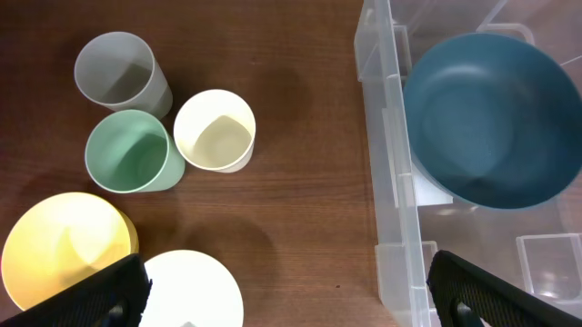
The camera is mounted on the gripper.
Question: Tell me whether the yellow bowl located at x=74, y=234 sits left of the fingers. Yes or no?
Answer: Yes.

Question: How far are you from the blue bowl located at x=494, y=104? Measure from the fingertips.
Answer: 40.3 centimeters.

Question: What forward advance puts the fingertips level with the green cup?
Answer: 23.1 centimeters.

Question: does the gripper need to shift right to line up with the green cup
Yes or no?
Answer: No.

Question: Along the approach direction, how far is the yellow bowl located at x=74, y=234 past the fingertips?
Answer: 18.8 centimeters.

